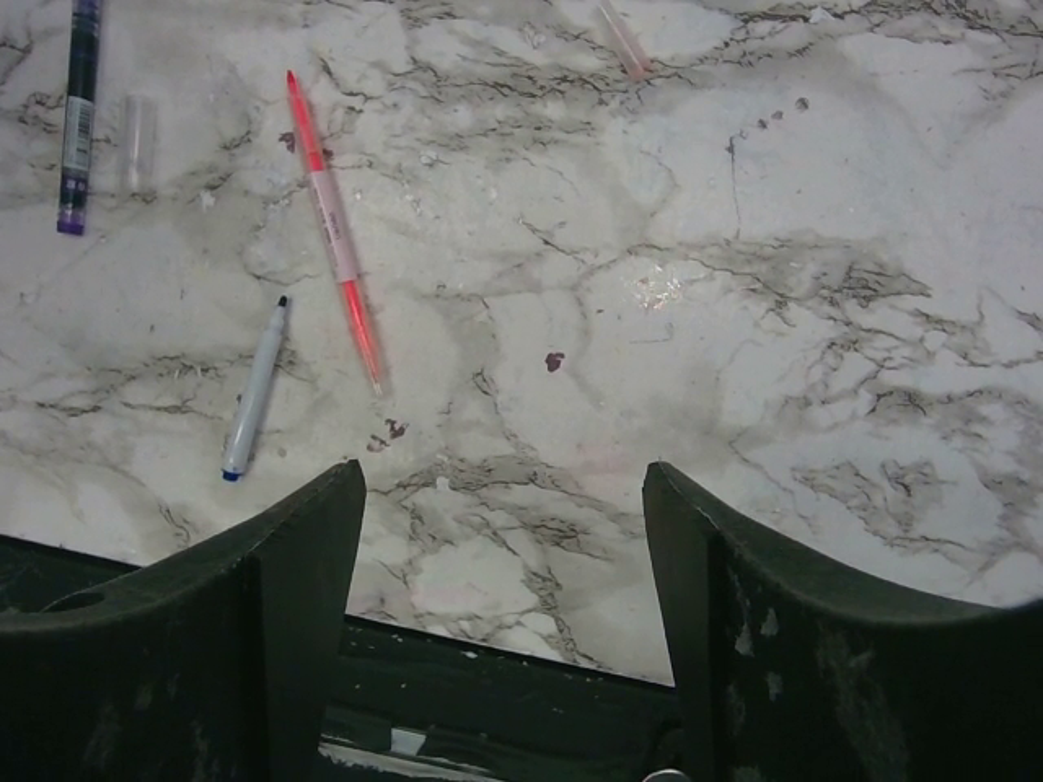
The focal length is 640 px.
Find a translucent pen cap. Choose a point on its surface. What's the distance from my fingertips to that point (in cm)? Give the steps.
Where the fingertips would meet: pixel (501, 479), depth ≈ 14.9 cm
Translucent pen cap: pixel (139, 109), depth ≈ 28.0 cm
Ahead = object depth - fingertip depth = 28.0 - 14.9 = 13.1 cm
Right of the fingertips ≈ -16.6 cm
Down from the fingertips ≈ -14.6 cm
Distance = sqrt(ahead^2 + right^2 + down^2) = sqrt(13.1^2 + (-16.6)^2 + (-14.6)^2) = 25.7 cm
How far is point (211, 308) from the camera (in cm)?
28.9
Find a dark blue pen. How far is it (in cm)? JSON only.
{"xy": [88, 44], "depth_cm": 27.4}
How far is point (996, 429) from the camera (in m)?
0.289
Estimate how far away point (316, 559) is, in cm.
11.6
